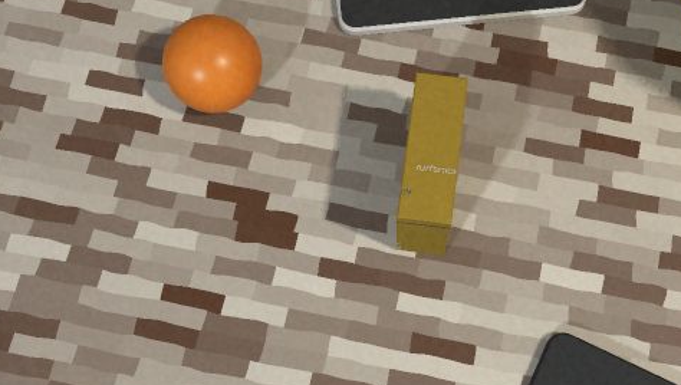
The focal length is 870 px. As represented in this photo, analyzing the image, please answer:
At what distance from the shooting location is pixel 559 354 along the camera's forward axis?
0.47 m

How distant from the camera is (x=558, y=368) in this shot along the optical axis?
1.539 ft

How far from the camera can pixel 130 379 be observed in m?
0.49

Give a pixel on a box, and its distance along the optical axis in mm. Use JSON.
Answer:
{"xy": [431, 164], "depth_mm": 444}

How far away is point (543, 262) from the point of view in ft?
1.63

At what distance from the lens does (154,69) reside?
1.795ft

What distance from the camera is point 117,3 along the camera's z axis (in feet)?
1.84

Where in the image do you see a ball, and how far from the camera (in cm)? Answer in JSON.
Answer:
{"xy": [211, 63], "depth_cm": 48.6}

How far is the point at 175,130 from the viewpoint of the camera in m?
0.53

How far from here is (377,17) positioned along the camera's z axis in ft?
1.77
